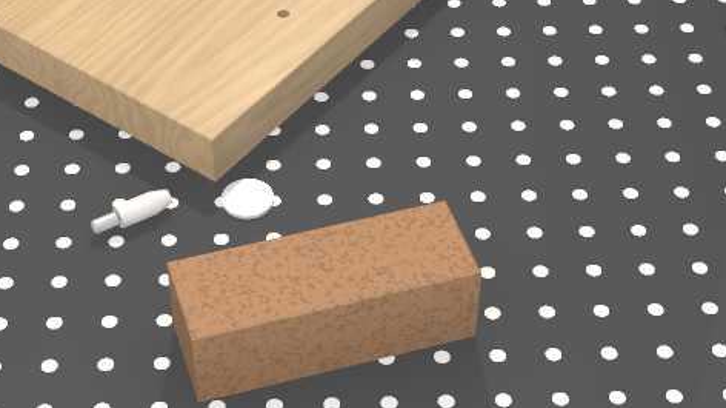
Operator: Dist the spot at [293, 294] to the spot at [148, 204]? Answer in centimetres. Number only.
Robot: 9.7
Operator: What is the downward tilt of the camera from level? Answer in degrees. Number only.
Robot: 45
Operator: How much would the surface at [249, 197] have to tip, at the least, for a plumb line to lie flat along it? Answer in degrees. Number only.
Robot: 90
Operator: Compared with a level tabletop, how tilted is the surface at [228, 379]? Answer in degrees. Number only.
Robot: 90
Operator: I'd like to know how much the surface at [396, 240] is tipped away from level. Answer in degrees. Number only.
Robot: 0
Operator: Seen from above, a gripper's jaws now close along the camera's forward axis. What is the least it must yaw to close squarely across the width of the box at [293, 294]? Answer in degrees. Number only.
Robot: 18
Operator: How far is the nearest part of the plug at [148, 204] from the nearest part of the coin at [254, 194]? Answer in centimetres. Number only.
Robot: 2.0
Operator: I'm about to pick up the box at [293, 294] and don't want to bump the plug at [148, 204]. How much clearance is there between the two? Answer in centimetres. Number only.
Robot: 5.3
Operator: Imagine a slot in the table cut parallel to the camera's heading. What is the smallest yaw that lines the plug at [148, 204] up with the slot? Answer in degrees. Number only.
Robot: 57
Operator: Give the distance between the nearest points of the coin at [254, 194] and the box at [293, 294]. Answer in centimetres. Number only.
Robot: 4.5
